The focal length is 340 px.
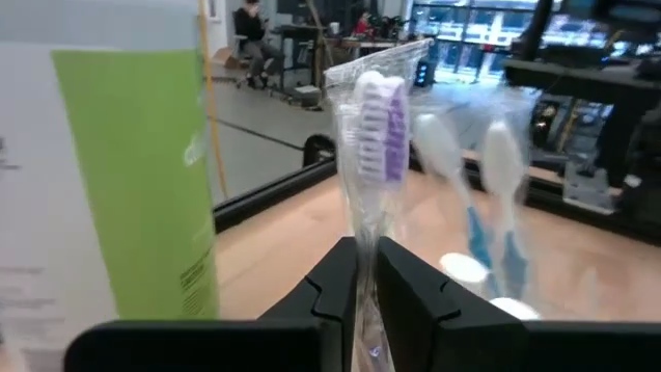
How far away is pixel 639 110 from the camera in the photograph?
27.42 inches

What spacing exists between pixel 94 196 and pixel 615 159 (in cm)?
98.4

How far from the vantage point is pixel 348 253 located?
9.1cm

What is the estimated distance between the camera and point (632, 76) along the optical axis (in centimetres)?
72.7

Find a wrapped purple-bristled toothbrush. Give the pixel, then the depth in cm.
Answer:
[379,114], 10.2 cm

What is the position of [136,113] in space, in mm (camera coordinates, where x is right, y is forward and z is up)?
(-71, 124, 27)

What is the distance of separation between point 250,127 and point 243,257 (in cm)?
333.6

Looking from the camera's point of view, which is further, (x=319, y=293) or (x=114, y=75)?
(x=114, y=75)

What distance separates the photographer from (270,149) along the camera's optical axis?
117.26 inches

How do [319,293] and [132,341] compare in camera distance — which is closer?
[132,341]

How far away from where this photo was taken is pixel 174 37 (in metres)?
0.130

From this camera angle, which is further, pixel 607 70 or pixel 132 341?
pixel 607 70

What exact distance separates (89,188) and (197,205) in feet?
0.166

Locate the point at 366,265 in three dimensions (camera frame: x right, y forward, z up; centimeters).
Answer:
(1.1, 10.2, -2.4)

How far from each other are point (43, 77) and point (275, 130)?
11.194 ft

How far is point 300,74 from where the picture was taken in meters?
4.733

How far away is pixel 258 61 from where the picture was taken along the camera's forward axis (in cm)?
463.1

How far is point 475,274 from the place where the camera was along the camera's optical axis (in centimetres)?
15.4
